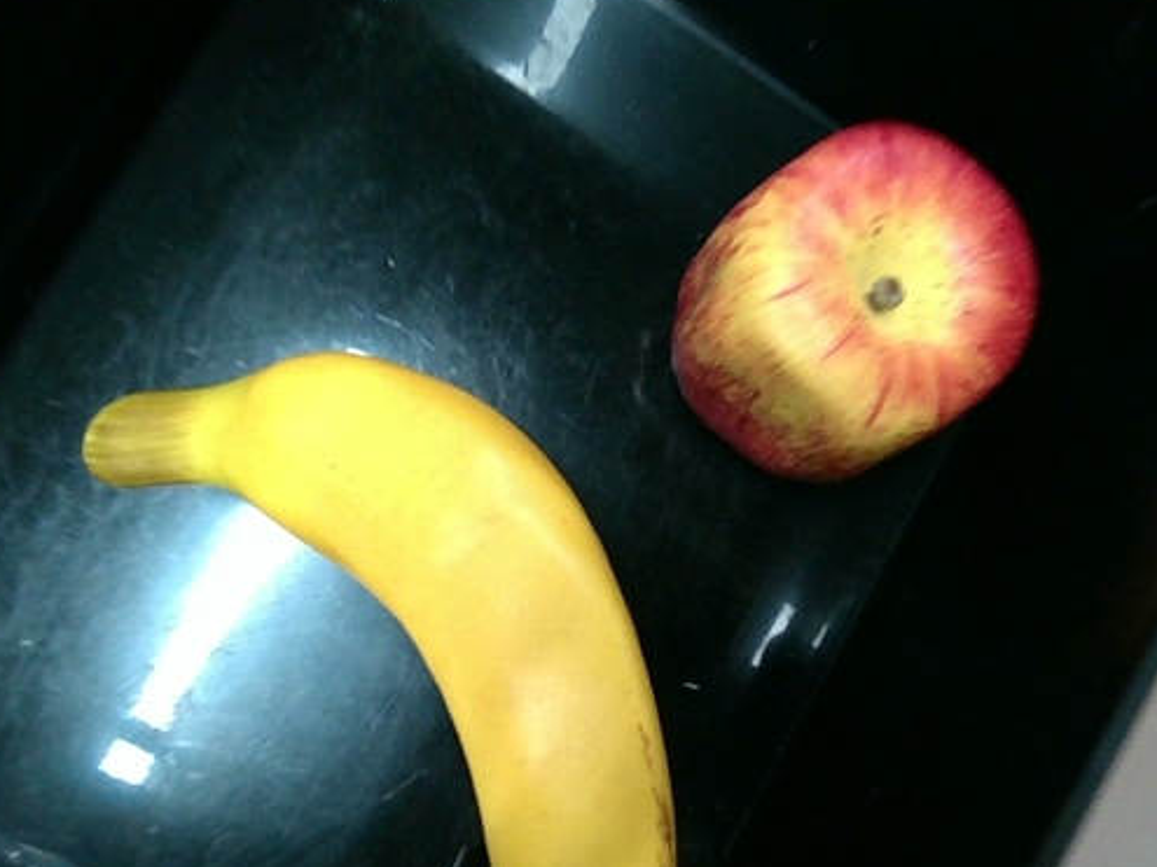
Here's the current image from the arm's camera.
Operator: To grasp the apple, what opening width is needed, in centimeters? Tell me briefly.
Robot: 7.6 cm or so.
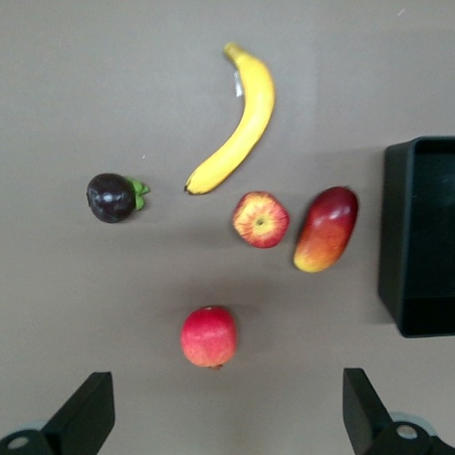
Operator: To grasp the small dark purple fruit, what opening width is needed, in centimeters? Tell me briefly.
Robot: 6.7 cm or so.
